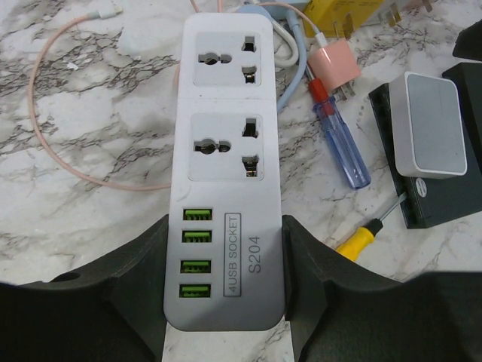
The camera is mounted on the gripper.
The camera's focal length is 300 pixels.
If an outpainting tool extended the scene outward past the plug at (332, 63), away from the white power strip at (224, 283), which border would grow, left or right?
A) left
B) right
Answer:
B
If the arm swaps the places of the white power strip and the plug, which way does the plug travel in the image, right or left?
A) left
B) right
Answer:
A
If the picture were flipped upside down, would the white power strip be above the plug?
A) no
B) yes
Answer:
B
If the photo is cropped starting at the lower edge, would the white power strip be removed before the plug?
A) no
B) yes
Answer:
B
Towing the plug and the white power strip away from the lens together, is the plug the trailing one?
A) yes
B) no
Answer:
B
